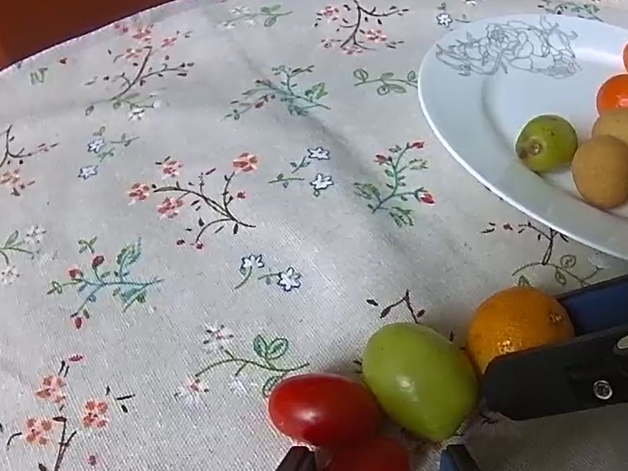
<question>Would getting the green fruit at (x=420, y=378) to the white plate at (x=494, y=71) involve moving it closer to the camera or farther from the camera?
(A) closer
(B) farther</question>
<answer>(B) farther</answer>
<question>To end up at the floral cloth at (x=60, y=292), should the green fruit at (x=420, y=378) be nudged left or right?
(A) right
(B) left</question>
<answer>(B) left</answer>
<question>To bring the green fruit at (x=420, y=378) to the red cherry tomato at (x=314, y=408), should the robot move it toward the left or the right side of the image?
(A) right
(B) left</question>
<answer>(B) left</answer>
